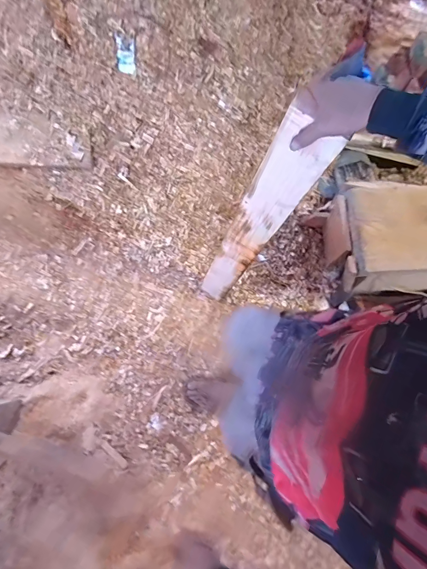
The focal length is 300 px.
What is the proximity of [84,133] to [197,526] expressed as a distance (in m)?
1.527

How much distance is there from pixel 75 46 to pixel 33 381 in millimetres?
1213

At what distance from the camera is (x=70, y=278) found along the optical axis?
1240 mm

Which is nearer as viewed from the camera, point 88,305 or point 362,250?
point 362,250

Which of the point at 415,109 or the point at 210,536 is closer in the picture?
the point at 415,109

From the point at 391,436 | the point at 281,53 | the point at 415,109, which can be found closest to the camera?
the point at 391,436

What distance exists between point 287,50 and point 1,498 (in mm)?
2303

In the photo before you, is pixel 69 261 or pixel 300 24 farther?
pixel 300 24

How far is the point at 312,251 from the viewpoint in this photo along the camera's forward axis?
1.406m

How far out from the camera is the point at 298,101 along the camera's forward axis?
0.449 metres

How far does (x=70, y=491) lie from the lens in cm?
110.1

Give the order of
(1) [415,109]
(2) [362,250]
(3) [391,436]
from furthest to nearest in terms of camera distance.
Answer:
(2) [362,250]
(1) [415,109]
(3) [391,436]

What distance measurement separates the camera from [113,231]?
1.224m

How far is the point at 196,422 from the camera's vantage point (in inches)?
47.37

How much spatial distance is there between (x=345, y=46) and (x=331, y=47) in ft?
0.254

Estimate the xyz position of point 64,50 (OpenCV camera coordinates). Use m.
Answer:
(-0.505, -0.792, 0.982)

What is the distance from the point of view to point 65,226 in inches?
47.78

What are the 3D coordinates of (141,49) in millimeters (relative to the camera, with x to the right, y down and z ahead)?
(-253, -829, 1034)

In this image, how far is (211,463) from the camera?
46.67 inches

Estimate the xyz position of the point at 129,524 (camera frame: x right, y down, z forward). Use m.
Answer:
(-0.309, 0.880, 1.094)

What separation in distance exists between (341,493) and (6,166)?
1.419 metres

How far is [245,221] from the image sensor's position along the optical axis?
72.9 centimetres

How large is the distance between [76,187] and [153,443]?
104.2cm
